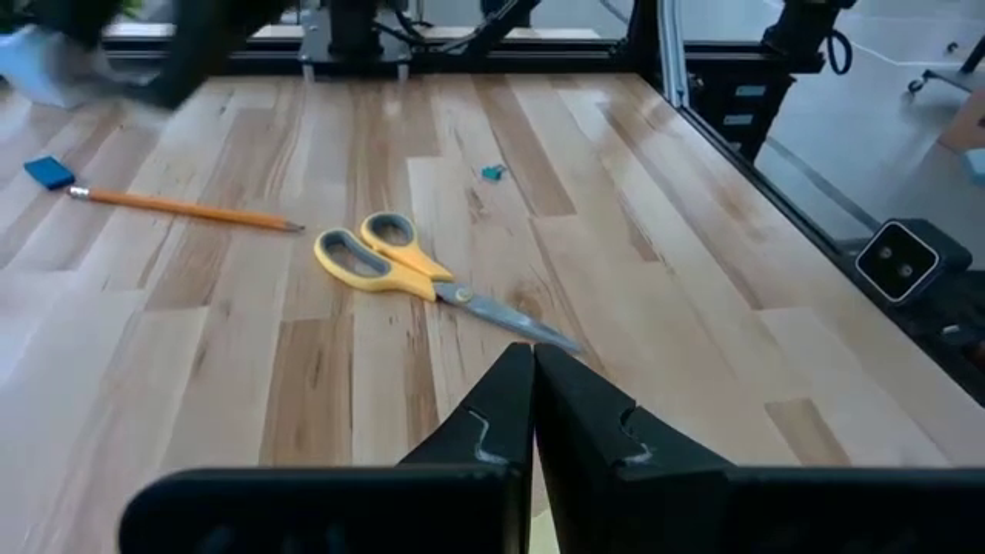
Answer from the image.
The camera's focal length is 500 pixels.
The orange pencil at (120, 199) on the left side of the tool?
yes
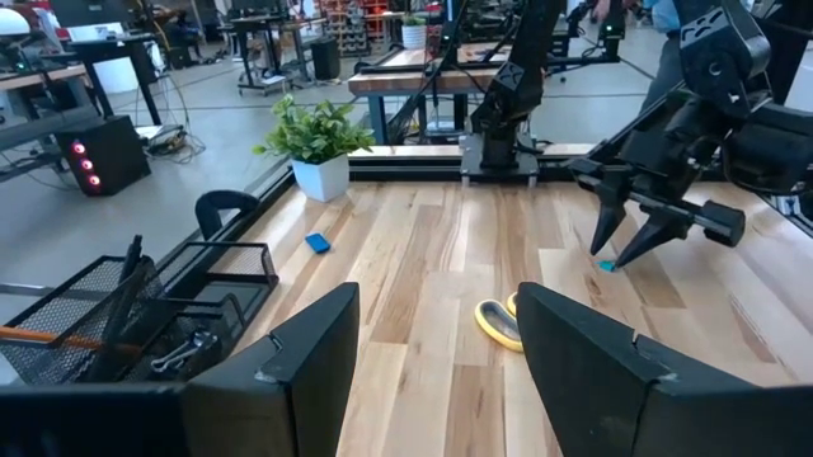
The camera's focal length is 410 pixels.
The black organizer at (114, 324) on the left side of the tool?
yes
